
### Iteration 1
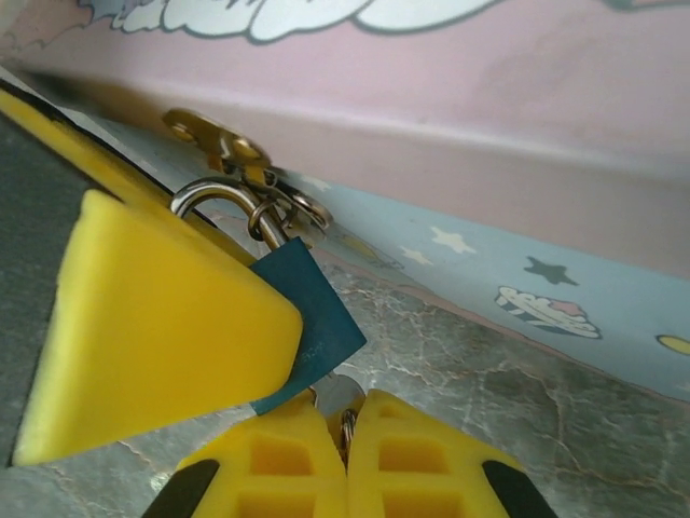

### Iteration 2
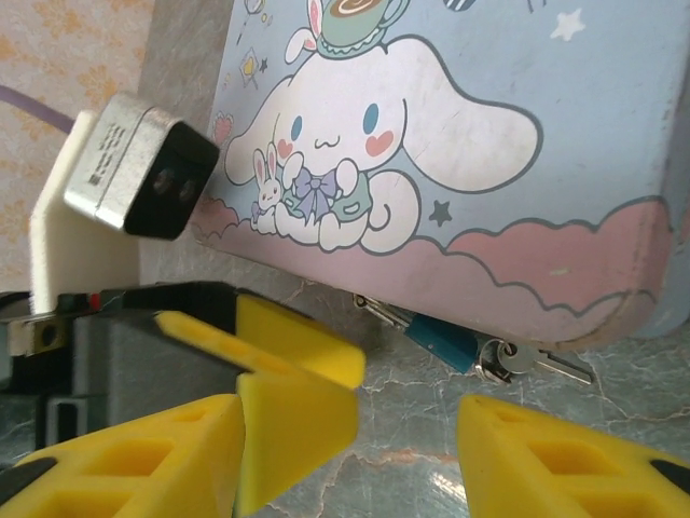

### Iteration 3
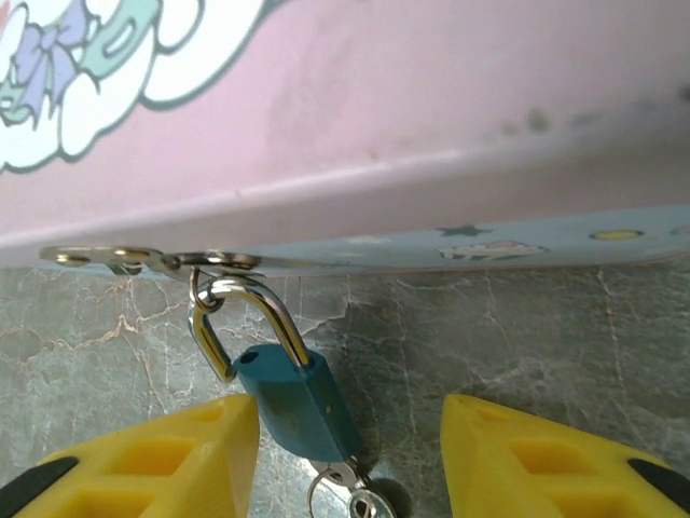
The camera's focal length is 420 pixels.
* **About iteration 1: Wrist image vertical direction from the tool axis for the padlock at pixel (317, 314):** Up.
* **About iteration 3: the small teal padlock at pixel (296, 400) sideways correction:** 1.2 cm to the left.
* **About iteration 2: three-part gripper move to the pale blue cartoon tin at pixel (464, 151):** 2.4 cm to the right, 5.3 cm up, 2.3 cm forward.
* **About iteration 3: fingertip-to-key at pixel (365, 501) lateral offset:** 0.3 cm to the right.
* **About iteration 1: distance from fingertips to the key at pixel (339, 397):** 1.0 cm.
